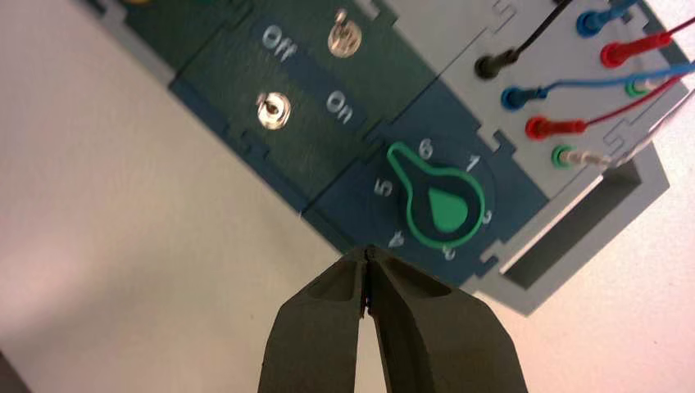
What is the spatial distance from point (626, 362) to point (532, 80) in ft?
0.981

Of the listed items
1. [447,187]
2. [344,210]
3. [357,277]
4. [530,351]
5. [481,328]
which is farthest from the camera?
[530,351]

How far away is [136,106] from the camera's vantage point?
268mm

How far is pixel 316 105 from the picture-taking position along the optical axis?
189 millimetres

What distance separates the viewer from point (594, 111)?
19.7 cm

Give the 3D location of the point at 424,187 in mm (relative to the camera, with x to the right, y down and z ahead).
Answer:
(42, -5, 179)

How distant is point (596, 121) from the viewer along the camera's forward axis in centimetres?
19.6

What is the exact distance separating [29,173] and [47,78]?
7.6 cm

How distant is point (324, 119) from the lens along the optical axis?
0.190m

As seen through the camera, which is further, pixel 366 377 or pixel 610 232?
pixel 366 377

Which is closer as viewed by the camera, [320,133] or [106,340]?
[320,133]

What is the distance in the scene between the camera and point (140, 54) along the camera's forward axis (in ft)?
0.595

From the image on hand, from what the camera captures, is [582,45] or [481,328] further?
[582,45]

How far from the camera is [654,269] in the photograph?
1.010 feet

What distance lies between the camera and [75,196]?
10.91 inches

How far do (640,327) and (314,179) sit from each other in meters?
0.338

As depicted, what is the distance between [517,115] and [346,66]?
10.0cm

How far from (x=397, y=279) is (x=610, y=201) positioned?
0.600 feet

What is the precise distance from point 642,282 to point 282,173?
1.098 ft

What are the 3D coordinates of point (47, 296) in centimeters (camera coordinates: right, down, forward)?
(-24.8, 8.3, 29.0)

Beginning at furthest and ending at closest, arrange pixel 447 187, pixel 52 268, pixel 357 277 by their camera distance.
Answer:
pixel 52 268 > pixel 447 187 > pixel 357 277

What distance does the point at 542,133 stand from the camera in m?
0.189

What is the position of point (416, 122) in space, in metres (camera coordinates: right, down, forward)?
(0.041, -0.042, 0.193)
